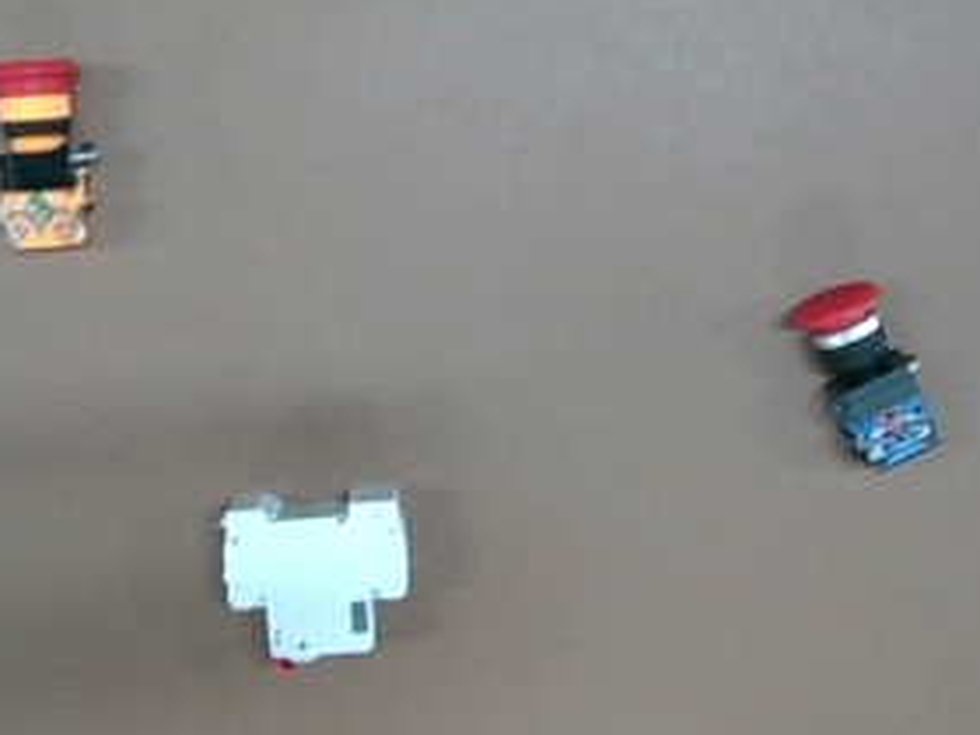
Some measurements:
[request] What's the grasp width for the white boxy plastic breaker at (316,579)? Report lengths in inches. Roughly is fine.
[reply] around 3 inches
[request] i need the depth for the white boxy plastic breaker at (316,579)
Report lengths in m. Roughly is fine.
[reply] around 0.58 meters
